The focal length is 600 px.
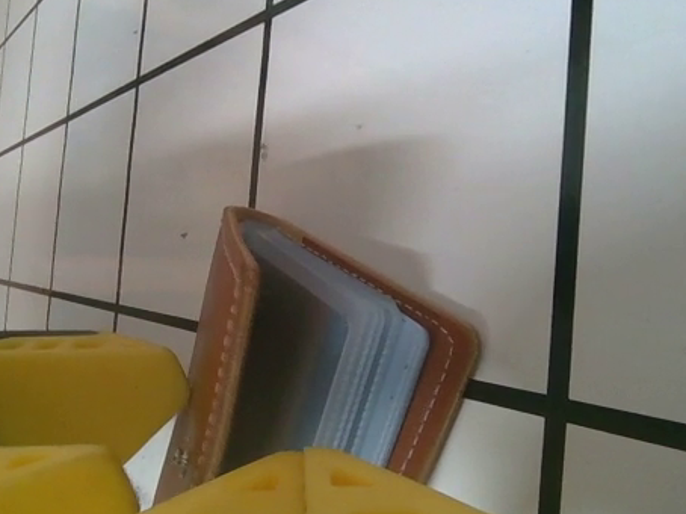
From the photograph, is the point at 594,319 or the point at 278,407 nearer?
the point at 594,319

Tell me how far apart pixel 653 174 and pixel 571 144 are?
0.01 m

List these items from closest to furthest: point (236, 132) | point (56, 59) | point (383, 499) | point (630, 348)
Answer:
point (383, 499) → point (630, 348) → point (236, 132) → point (56, 59)

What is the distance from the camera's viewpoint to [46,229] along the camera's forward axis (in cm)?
34.1

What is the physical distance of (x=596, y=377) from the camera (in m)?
0.10

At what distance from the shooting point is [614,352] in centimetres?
9.9

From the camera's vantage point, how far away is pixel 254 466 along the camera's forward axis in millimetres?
82

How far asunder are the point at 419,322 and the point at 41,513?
7.6 cm

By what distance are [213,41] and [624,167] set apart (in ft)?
0.51

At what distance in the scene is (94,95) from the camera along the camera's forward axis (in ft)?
0.97

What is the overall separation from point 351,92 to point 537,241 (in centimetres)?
6.5

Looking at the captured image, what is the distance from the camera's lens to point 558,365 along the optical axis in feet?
0.35

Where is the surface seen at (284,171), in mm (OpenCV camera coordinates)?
(-17, -24, 170)

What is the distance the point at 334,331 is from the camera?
12.8 centimetres

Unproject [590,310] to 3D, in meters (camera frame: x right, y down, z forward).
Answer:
(0.041, 0.009, 0.103)

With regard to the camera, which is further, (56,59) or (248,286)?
(56,59)

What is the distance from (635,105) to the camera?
10.1 centimetres

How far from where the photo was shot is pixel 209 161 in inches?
7.96

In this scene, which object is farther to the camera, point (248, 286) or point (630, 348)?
point (248, 286)

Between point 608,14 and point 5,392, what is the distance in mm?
162

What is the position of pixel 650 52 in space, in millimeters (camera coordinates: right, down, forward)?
(49, -33, 100)

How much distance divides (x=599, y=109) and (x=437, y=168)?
0.112ft

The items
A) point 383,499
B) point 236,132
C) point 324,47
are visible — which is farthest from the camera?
point 236,132
